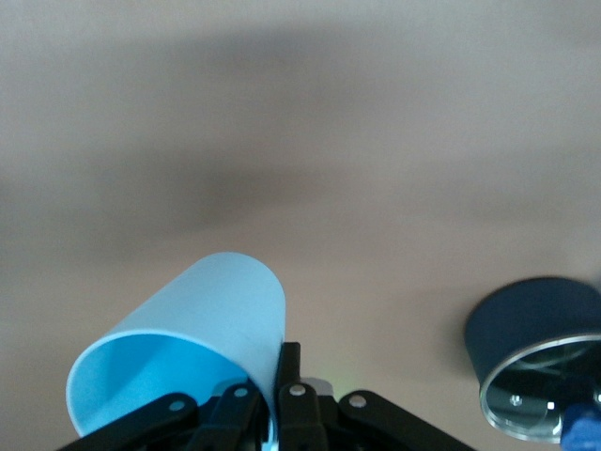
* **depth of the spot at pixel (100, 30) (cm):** 29.8
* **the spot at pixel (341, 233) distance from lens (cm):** 38.5
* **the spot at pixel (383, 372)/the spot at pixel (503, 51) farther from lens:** spot at pixel (383, 372)
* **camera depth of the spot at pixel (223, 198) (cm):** 37.3
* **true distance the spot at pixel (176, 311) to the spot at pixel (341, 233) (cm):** 27.3
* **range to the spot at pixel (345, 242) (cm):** 39.1
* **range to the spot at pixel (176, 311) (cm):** 12.7
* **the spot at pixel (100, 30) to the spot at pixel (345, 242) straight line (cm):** 29.3
